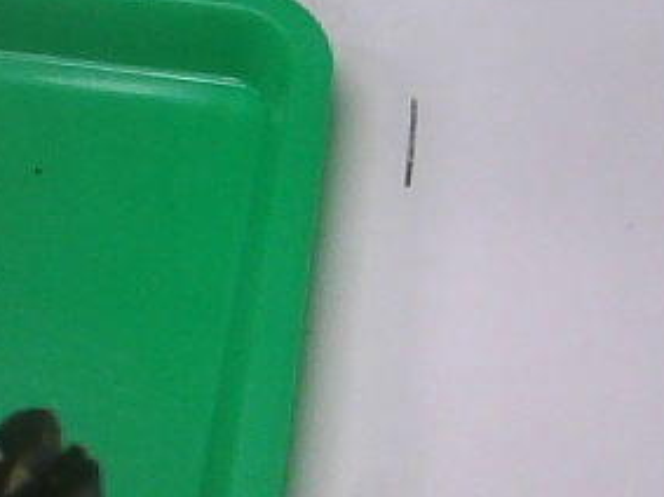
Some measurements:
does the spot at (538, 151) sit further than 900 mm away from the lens No.
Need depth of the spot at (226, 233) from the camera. Approximately 38.2 cm.
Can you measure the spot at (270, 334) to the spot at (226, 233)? Approximately 5.8 cm.
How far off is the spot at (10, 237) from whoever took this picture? Approximately 37.7 cm.
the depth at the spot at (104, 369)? Approximately 35.6 cm.
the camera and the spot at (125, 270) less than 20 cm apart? No.
